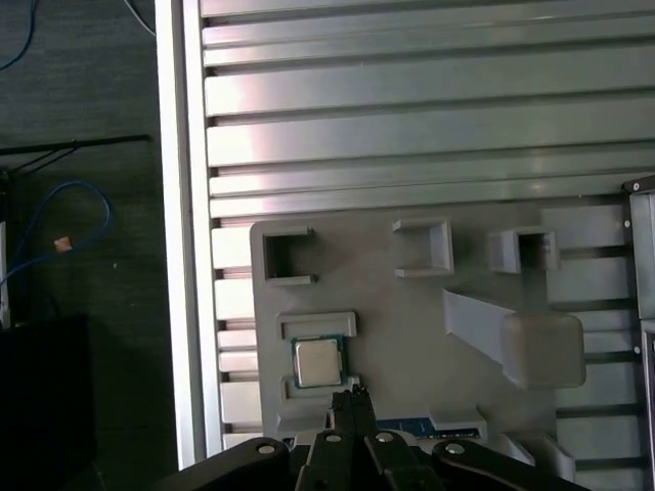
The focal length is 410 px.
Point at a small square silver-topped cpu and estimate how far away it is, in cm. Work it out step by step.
Position in the image: (317, 357)
Opposite edges: (316, 337), (319, 385)
Apparent size = √((319 − 316)² + (385 − 337)²) = 48 px
True size ≈ 3.4 cm
Depth = focal length × true size ÷ apparent size = 410 × 3.4 ÷ 48 = 29.0 cm
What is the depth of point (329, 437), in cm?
11.0
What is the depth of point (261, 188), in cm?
31.5
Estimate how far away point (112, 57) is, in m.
1.214
